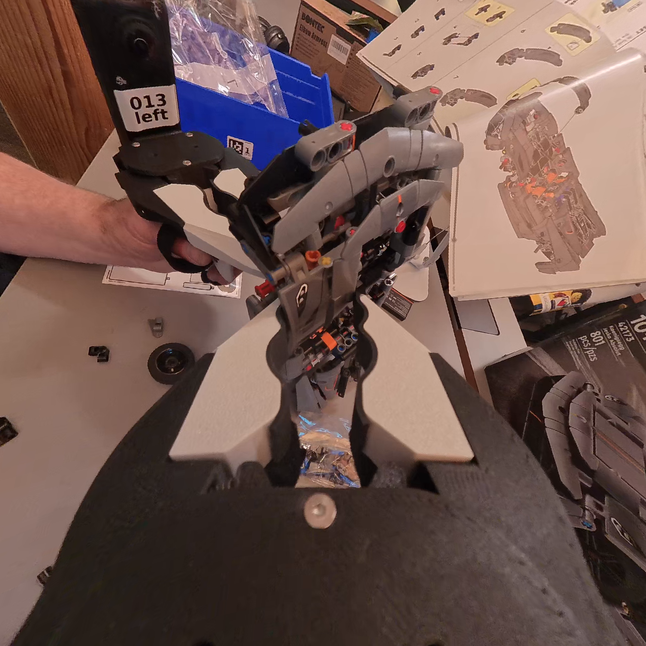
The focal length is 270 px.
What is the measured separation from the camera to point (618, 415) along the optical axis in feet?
0.939

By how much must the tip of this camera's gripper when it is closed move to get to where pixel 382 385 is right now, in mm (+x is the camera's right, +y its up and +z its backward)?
(17, -33, 72)

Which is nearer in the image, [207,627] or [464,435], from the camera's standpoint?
[207,627]

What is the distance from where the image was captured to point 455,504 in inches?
1.99

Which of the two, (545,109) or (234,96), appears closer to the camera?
(545,109)

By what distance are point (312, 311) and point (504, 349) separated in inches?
19.90

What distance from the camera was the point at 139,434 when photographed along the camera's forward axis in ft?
0.218

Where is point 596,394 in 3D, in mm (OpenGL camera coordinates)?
(311, -81, -308)

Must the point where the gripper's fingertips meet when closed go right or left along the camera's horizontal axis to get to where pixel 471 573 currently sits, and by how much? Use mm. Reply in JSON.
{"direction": "right", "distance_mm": 23}

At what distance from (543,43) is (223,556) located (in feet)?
1.750

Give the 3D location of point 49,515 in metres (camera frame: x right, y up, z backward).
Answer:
(-0.215, -0.152, -0.213)

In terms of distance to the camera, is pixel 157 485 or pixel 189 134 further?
pixel 189 134

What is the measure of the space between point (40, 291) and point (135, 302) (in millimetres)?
84

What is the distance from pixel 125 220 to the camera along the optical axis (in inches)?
8.98

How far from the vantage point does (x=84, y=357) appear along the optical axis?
0.269m

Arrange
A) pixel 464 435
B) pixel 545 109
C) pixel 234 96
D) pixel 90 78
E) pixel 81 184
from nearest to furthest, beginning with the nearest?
pixel 464 435
pixel 545 109
pixel 81 184
pixel 234 96
pixel 90 78

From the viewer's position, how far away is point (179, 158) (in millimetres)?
197

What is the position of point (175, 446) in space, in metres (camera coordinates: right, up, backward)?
(-0.035, -0.029, -0.064)

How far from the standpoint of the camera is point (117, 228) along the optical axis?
23.9cm

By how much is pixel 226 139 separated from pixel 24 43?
0.414 metres

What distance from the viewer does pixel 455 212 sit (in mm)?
312

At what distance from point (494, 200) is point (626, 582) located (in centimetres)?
40.0

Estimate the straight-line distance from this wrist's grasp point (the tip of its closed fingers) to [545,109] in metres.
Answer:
0.342

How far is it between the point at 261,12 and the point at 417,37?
3.028 ft

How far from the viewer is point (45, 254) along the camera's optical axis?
29.0 cm

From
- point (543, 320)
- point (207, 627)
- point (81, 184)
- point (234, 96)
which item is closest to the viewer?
point (207, 627)

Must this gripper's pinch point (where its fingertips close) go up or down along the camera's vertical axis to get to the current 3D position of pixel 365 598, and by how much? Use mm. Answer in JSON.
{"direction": "down", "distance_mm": 55}
